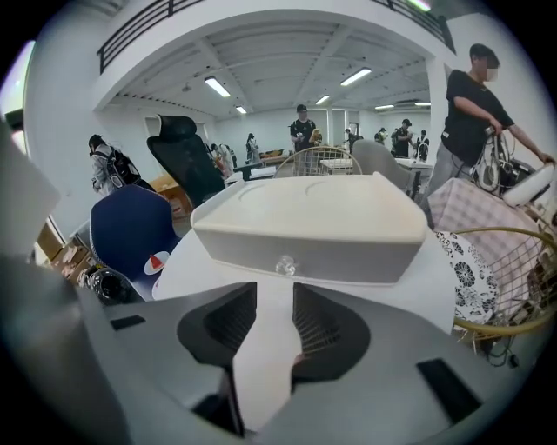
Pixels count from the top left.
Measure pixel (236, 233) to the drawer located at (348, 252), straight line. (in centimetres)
10.2
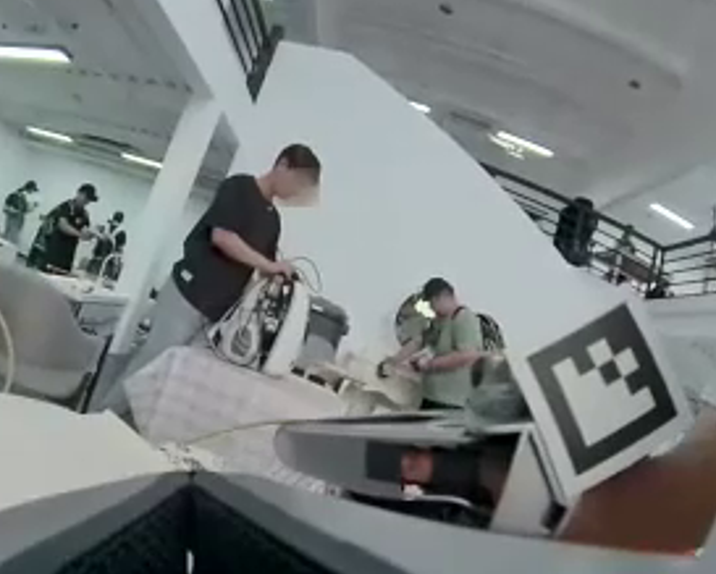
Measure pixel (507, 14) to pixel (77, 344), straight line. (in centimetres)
715.9
